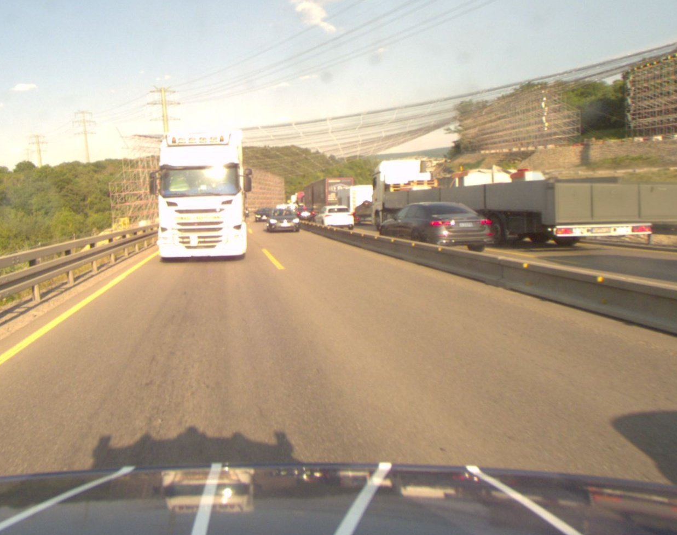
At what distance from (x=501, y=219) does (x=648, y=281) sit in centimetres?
619

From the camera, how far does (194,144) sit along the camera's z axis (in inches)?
502

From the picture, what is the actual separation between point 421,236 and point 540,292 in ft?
21.4

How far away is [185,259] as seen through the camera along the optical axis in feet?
42.7

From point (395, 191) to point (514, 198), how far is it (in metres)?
10.6

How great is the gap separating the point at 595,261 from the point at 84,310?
11.8 metres

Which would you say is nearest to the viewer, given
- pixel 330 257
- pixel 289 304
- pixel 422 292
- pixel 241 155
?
pixel 289 304

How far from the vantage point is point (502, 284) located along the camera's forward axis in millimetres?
9377

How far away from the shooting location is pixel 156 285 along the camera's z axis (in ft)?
33.8

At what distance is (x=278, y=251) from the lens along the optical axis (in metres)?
17.3

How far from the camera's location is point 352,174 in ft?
150

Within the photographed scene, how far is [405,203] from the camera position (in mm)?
24175

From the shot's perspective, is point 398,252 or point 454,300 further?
point 398,252

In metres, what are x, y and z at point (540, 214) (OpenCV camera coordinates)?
(5.05, -1.47, 14.79)

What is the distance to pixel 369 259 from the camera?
48.6 ft

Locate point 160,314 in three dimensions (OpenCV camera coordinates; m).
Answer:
(-2.82, 0.77, 7.54)

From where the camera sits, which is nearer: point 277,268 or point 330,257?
point 277,268

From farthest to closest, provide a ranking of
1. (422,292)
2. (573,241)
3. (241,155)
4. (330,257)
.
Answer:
1. (573,241)
2. (241,155)
3. (330,257)
4. (422,292)

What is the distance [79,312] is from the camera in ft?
24.6

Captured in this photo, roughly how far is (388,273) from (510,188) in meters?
6.14

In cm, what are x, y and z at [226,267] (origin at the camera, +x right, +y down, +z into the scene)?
(-307, 2, 1318)

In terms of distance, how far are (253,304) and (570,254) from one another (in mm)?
10491

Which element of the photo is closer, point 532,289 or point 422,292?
point 532,289
